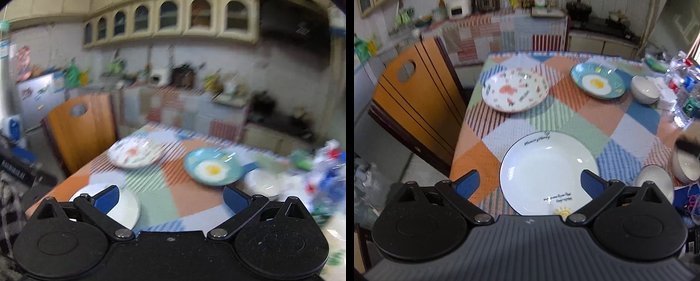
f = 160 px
> Am I right that the point at [561, 72] is closer to the camera than the white plate near [546, 171], or not? Answer yes or no.
No
> What is the range offset of the point at [542, 8] behind the egg plate near [597, 81]? Report lengths in centimeters.
Approx. 64.4 centimetres
> Is the point at [624, 18] nearer the camera than the pink-patterned plate near [515, 94], or is it the reverse?
The pink-patterned plate near [515, 94]
> Give me the depth of the patchwork tablecloth near [570, 120]. Report lengths in centimeters.
Approx. 42.1 centimetres
> How far away from the viewer does the point at [438, 27] sit? Report lengths in centimeters.
Approx. 107.8 centimetres
> Work out how far the point at [511, 16] is from the camera's viewpoint. Report lengths in centimeters.
Approx. 103.2 centimetres
> What's the camera's distance to the point at [414, 33]? Report lengths in centimeters.
Approx. 107.5 centimetres
